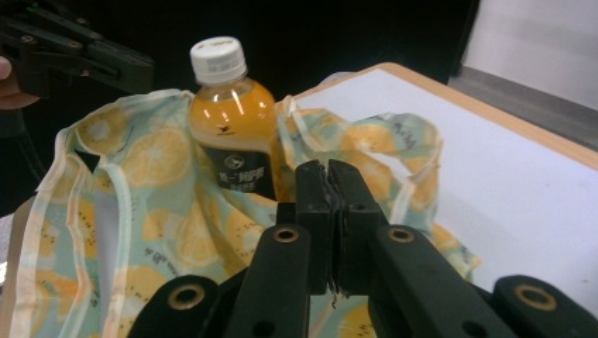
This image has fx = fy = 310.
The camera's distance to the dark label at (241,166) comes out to 210 millimetres.
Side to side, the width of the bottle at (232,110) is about 57 millimetres.
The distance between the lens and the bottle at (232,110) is 191 millimetres.
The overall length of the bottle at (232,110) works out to 100 millimetres.
